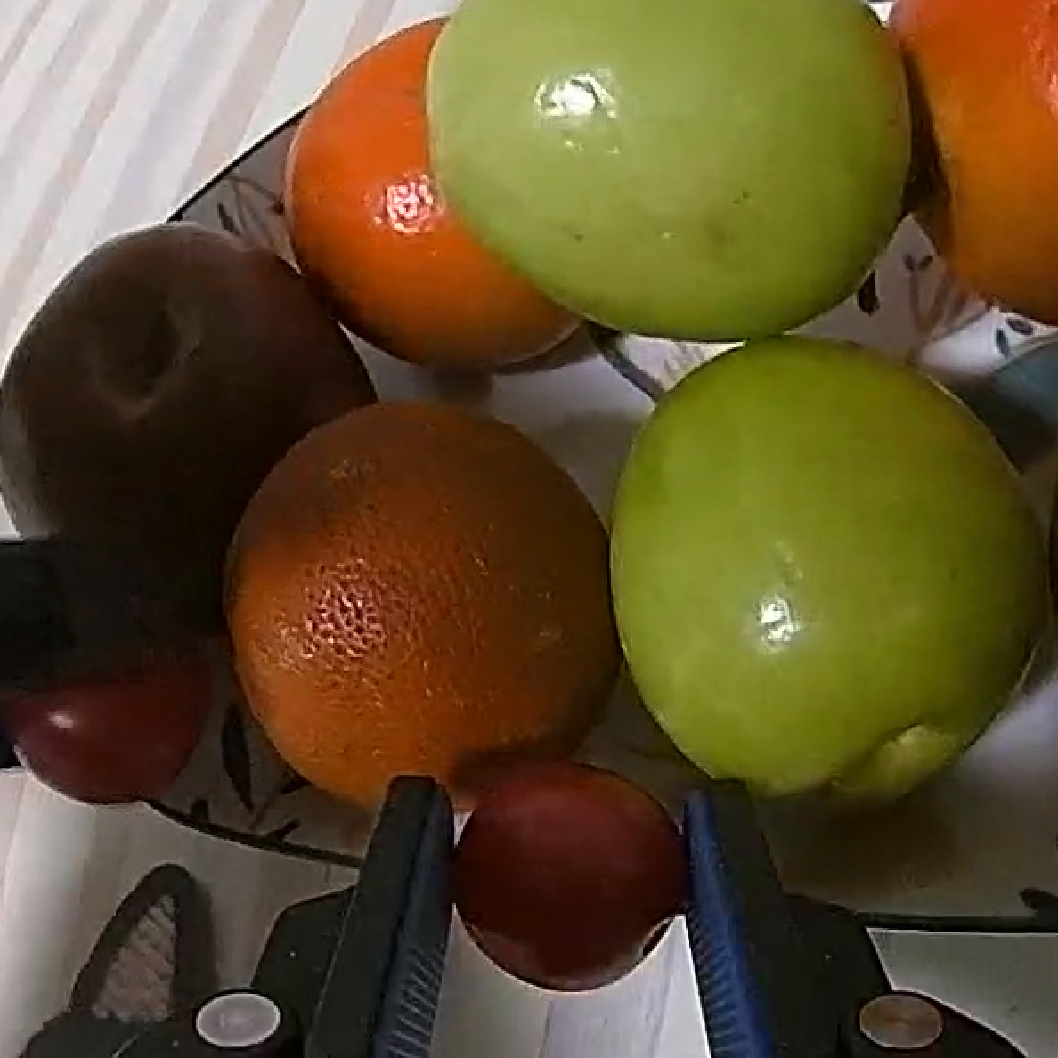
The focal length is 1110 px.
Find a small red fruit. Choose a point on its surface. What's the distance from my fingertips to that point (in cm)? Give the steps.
Where the fingertips would meet: at (573, 834), depth ≈ 12.9 cm
Small red fruit: at (567, 859), depth ≈ 11.2 cm
Forward = object depth - fingertip depth = 11.2 - 12.9 = -1.7 cm
Right of the fingertips ≈ -0.1 cm
Down from the fingertips ≈ -0.2 cm
Total distance = sqrt(forward^2 + right^2 + down^2) = sqrt((-1.7)^2 + (-0.1)^2 + (-0.2)^2) = 1.7 cm
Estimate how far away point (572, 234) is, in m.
0.126
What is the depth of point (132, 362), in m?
0.153
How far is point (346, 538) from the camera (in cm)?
13.2
